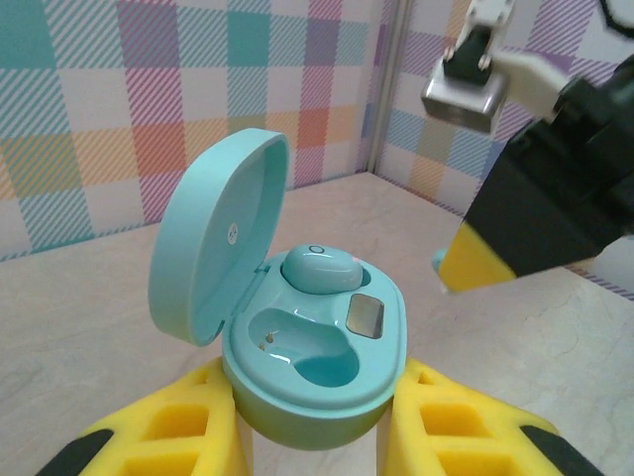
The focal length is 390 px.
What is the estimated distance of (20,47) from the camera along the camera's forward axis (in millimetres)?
492

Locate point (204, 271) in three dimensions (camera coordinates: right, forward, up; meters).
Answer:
(-0.022, 0.079, -0.006)

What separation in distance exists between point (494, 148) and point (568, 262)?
736 mm

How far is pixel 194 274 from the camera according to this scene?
0.213 feet

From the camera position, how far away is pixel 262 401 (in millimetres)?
70

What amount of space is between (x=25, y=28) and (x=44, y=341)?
0.391m

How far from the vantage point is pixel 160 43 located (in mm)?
597

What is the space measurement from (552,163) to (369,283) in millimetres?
124

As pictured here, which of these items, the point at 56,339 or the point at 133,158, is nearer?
the point at 56,339

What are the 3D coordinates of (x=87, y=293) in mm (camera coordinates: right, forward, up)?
(-303, 522, -73)

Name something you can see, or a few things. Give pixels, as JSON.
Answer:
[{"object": "case", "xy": [317, 382]}]

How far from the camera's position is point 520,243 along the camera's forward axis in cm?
17.3

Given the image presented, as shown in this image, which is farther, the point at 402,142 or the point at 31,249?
the point at 402,142

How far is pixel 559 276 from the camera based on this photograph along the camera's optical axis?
2.266ft

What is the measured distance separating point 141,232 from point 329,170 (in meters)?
0.492

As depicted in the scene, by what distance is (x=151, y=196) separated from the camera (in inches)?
27.40

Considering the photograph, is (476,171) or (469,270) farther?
(476,171)

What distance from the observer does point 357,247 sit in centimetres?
69.9
